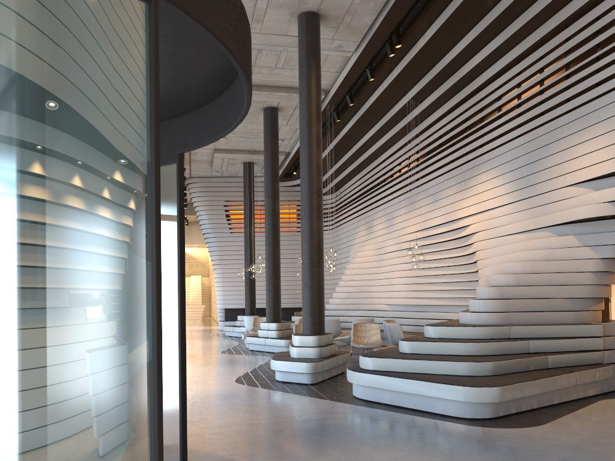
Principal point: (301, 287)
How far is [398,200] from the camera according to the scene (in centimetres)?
1395

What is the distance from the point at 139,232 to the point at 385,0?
8093 mm

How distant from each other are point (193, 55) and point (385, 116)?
10682 mm

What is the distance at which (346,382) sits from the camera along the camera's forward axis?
8192mm

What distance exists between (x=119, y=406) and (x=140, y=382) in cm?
11

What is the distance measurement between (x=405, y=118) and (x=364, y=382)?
810cm

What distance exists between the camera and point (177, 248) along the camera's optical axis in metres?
4.06

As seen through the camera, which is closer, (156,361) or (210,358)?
(156,361)

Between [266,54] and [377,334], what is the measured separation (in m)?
6.01

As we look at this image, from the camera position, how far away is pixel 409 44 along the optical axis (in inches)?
383

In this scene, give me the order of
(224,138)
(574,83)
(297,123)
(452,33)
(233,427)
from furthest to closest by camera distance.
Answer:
1. (224,138)
2. (297,123)
3. (452,33)
4. (574,83)
5. (233,427)

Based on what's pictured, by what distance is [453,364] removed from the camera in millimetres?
6252

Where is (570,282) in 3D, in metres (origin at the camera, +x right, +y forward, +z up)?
(3.77, 7.41, 0.07)

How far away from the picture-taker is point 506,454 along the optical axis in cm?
438

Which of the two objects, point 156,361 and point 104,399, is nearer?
point 104,399

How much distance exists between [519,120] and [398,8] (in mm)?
2686

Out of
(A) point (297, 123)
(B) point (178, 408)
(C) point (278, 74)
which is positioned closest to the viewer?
(B) point (178, 408)

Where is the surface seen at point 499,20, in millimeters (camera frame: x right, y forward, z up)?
(3083, 8243, 4159)

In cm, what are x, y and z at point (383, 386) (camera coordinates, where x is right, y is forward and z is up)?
(99, 640, -119)

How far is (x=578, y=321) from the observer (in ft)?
24.0

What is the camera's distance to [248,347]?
13.9 metres

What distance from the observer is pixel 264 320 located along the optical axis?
49.9 feet

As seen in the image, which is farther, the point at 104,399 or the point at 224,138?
the point at 224,138
